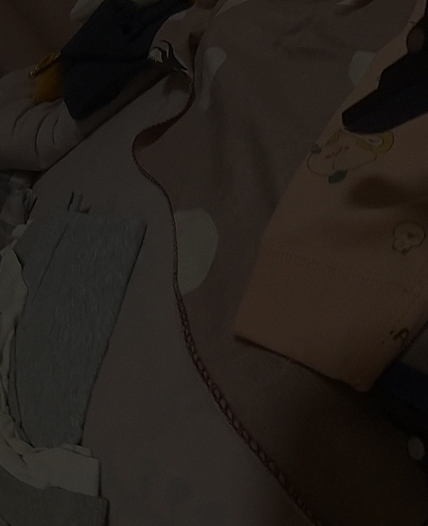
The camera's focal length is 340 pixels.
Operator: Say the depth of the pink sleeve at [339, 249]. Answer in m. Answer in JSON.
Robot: {"answer_m": 0.126}
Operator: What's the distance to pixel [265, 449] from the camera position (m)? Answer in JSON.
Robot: {"answer_m": 0.103}
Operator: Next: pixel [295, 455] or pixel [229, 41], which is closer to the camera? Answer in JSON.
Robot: {"answer": "pixel [295, 455]"}
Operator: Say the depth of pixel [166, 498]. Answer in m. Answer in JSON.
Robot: {"answer_m": 0.112}
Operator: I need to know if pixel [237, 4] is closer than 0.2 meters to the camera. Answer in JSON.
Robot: {"answer": false}
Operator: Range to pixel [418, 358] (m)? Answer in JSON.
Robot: {"answer_m": 0.090}
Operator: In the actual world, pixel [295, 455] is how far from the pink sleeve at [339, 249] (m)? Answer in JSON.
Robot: {"answer_m": 0.079}
